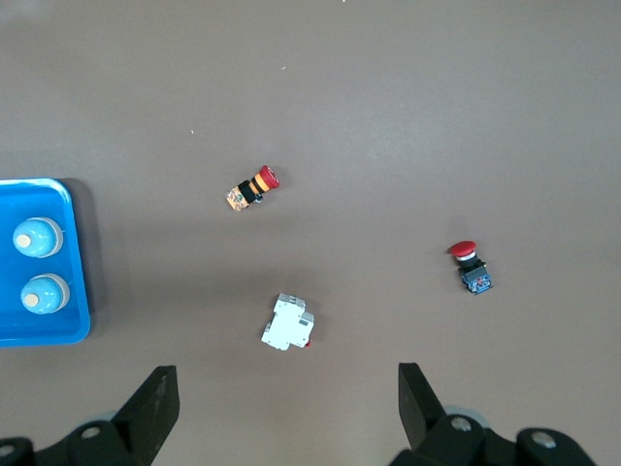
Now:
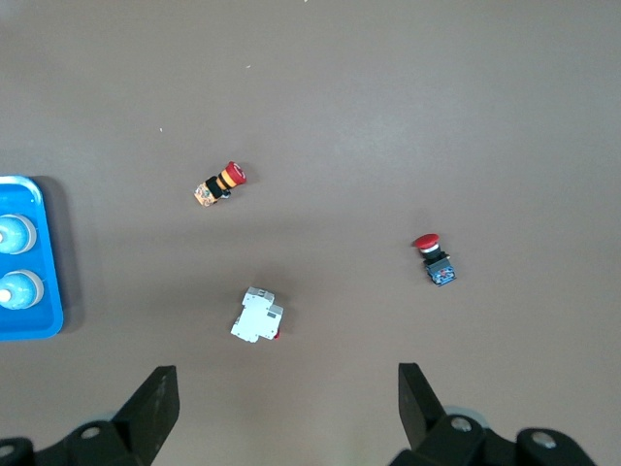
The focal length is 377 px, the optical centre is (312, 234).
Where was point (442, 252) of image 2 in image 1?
[479, 260]
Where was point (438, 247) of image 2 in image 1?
[474, 254]
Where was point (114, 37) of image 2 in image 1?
[147, 36]
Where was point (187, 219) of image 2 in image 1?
[218, 224]
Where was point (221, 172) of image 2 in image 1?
[254, 176]
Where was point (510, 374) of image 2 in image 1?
[545, 384]
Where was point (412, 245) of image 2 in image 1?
[448, 252]
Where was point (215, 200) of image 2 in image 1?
[248, 205]
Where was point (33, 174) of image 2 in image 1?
[61, 176]
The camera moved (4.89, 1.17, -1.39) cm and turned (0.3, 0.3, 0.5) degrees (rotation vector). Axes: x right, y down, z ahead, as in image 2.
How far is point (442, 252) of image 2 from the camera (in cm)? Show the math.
Match in image 1: (479, 260)
Lens distortion: small
Corrected for the turn = (479, 260) rotated by (-0.3, -0.3, -0.5) degrees = (477, 260)
Disparity in x = 477 - 442 = 35 px
Pixels from centre = 477 - 312 = 165 px
Depth = (focal length * move right - pixels from centre * move ahead) / disparity = (377 * 4.89 - 165 * (-1.39)) / 35 = (1843.53 - (-229.35)) / 35 = 2072.88 / 35 = 59.2 cm
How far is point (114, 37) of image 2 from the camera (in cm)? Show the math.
Match in image 1: (147, 36)
Lens distortion: small
Corrected for the turn = (147, 36) rotated by (-0.3, -0.3, -0.5) degrees = (143, 40)
Disparity in x = 143 - 114 = 29 px
Pixels from centre = 143 - 312 = -169 px
Depth = (focal length * move right - pixels from centre * move ahead) / disparity = (377 * 4.89 - (-169) * (-1.39)) / 29 = (1843.53 - 234.91) / 29 = 1608.62 / 29 = 55.5 cm
